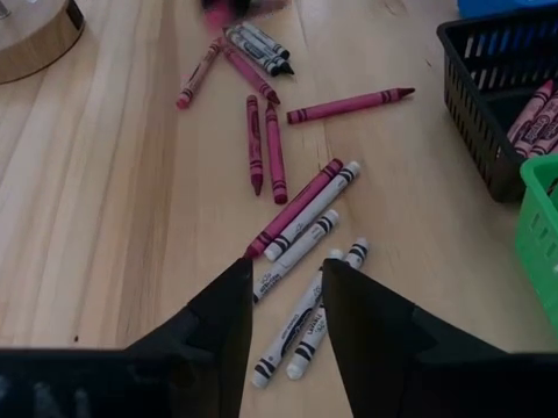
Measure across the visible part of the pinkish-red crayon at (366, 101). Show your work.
Actual size: about 9.2 cm
Edges: (287, 118), (414, 91)
Size in the image = sqrt((414 - 287)^2 + (118 - 91)^2) = 130 px
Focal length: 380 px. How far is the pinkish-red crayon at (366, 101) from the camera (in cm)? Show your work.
Depth = focal length * actual size / size in the image = 380 * 9.2 / 130 = 26.9 cm
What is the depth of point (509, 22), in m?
0.222
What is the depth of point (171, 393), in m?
0.036
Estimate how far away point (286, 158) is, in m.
0.258
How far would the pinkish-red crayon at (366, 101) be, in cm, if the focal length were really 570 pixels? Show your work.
Depth = focal length * actual size / size in the image = 570 * 9.2 / 130 = 40.3 cm
